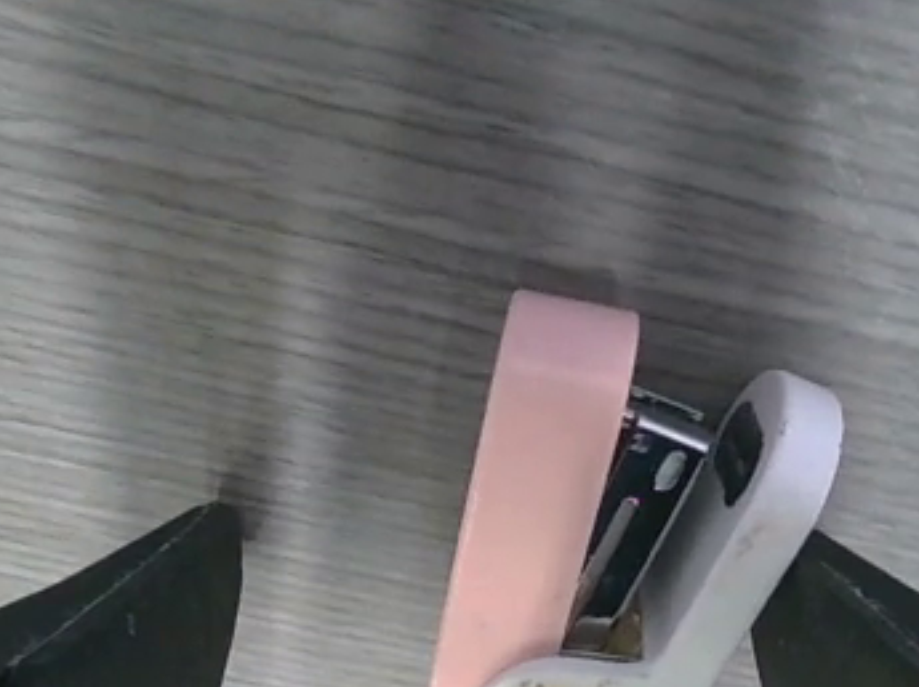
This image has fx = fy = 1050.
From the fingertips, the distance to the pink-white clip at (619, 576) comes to 2.2cm.
